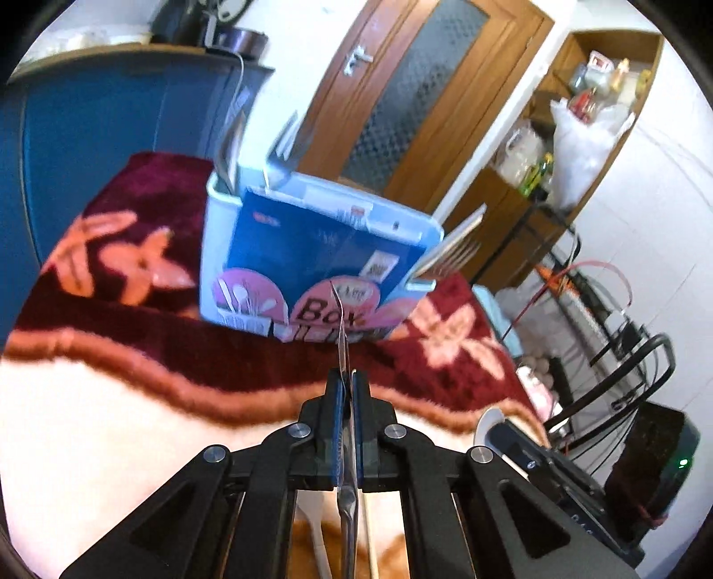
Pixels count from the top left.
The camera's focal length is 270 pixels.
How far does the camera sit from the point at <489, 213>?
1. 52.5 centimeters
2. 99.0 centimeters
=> 2
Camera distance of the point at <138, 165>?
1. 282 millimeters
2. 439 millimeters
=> 1
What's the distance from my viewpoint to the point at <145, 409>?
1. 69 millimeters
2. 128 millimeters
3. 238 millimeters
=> 2
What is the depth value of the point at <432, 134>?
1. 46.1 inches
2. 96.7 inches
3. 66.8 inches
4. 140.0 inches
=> 1
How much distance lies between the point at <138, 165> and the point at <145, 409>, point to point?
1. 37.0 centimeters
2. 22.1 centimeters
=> 1
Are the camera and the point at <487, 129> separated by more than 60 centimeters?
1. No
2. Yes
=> 2
